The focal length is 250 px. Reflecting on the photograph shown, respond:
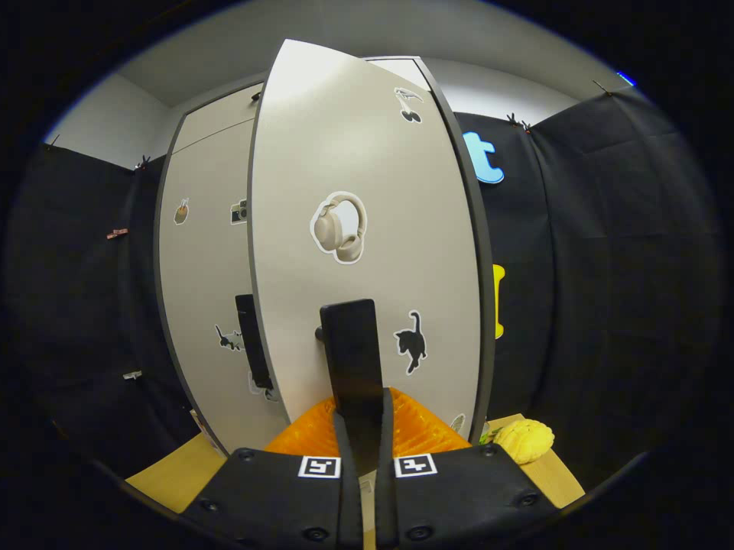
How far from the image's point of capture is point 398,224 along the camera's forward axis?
140 millimetres

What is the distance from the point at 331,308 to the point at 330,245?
39mm

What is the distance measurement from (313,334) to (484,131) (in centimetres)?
94.7

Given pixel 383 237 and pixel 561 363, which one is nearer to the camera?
pixel 383 237

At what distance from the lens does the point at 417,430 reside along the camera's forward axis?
3.24 inches

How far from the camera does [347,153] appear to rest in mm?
126

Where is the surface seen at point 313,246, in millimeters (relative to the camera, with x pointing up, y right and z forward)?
(16, -26, 116)

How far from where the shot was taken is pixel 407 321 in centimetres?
14.1

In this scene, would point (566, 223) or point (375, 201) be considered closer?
point (375, 201)

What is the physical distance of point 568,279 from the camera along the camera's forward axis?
618mm

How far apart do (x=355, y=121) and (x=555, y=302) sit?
84.1 centimetres

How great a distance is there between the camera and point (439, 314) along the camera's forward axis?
0.496 ft

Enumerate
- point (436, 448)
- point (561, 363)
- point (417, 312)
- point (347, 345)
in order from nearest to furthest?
point (436, 448) → point (347, 345) → point (417, 312) → point (561, 363)

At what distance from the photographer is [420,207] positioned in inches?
5.81

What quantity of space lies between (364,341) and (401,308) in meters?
0.042

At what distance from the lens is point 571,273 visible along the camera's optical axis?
61.6cm

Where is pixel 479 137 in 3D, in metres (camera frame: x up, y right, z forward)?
(0.552, 0.396, 0.665)

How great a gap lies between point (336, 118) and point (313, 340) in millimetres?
149

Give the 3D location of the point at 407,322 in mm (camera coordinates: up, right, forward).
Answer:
(-32, 24, 141)

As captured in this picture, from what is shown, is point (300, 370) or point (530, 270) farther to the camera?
point (530, 270)

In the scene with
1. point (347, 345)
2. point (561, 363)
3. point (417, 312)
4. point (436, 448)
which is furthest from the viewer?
point (561, 363)

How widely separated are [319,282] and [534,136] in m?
1.068

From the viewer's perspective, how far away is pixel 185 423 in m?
0.297
